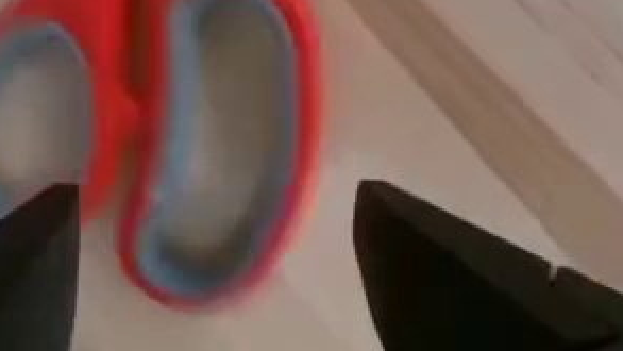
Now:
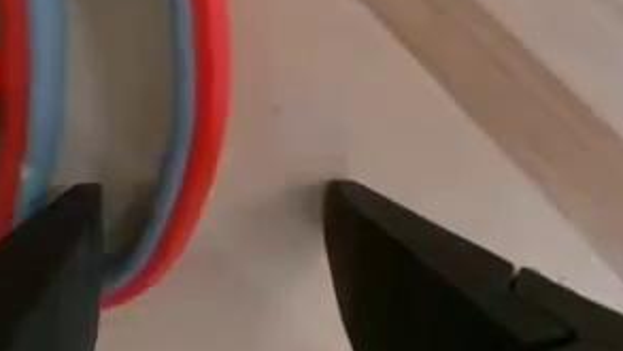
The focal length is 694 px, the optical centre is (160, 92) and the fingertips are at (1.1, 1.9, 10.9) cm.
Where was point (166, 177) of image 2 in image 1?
[266, 206]
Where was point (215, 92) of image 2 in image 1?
[306, 142]
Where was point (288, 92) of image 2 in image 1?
[357, 147]
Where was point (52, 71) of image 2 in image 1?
[183, 113]
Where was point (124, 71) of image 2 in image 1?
[239, 121]
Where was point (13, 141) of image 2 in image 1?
[148, 170]
